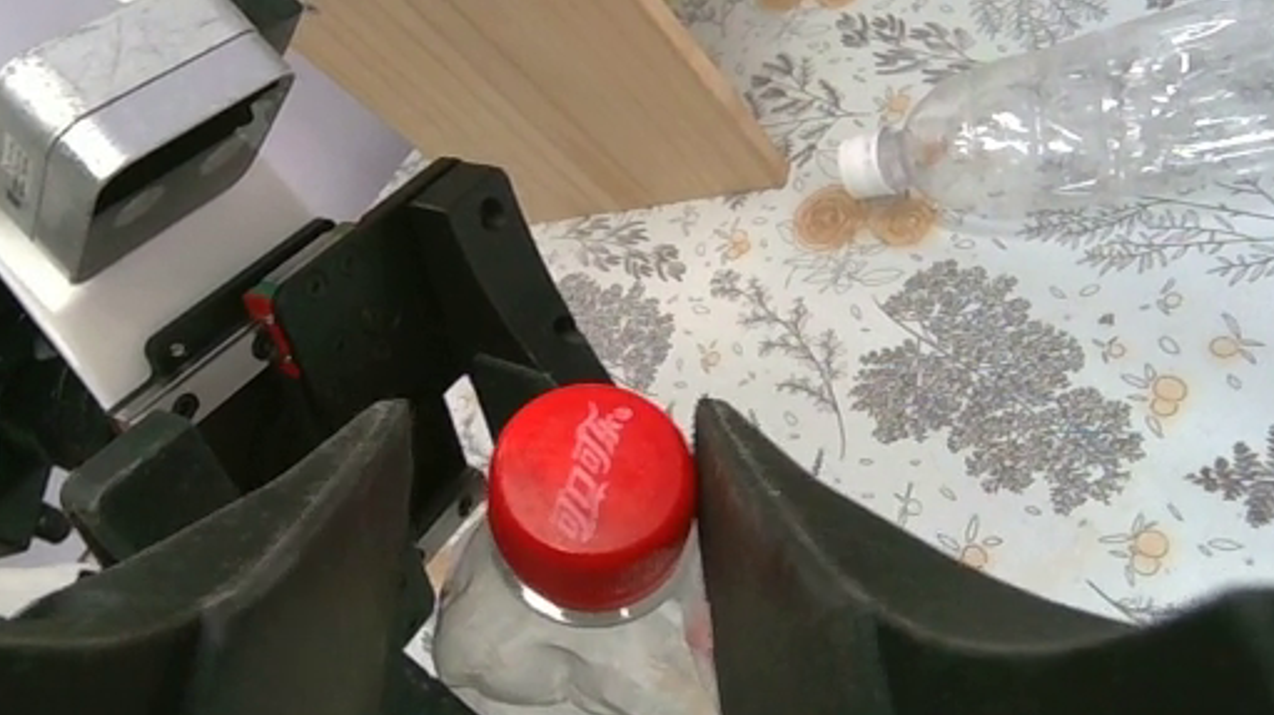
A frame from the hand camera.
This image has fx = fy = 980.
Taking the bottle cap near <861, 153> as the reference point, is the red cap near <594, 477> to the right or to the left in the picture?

left

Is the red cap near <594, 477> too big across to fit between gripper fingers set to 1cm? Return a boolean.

True

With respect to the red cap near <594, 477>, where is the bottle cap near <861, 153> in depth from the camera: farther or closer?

farther

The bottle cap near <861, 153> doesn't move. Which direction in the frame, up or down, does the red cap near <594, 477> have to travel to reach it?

up

